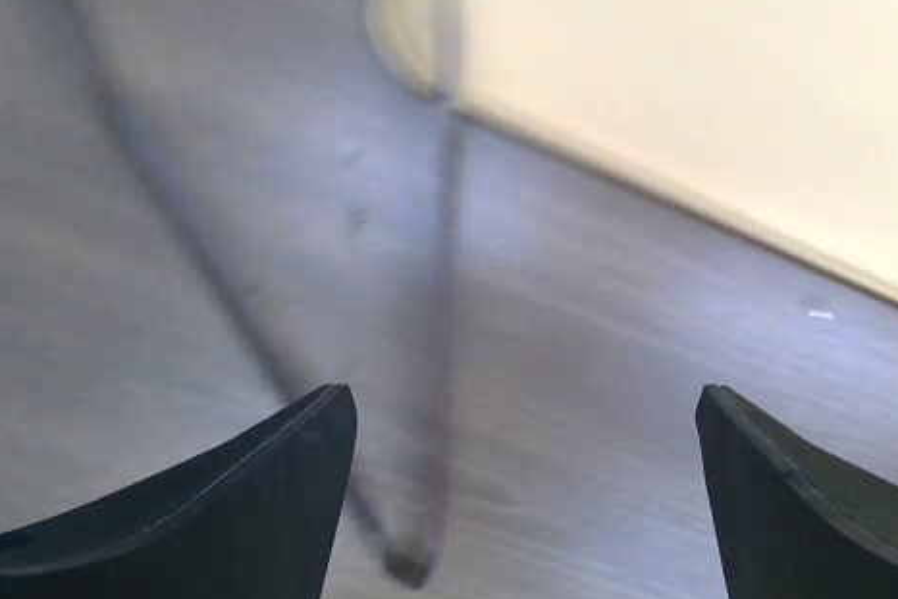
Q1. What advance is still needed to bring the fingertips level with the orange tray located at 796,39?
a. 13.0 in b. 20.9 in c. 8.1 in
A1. c.

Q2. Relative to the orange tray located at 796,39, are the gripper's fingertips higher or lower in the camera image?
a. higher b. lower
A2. b.

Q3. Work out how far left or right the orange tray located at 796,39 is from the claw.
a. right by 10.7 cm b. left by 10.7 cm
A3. a.

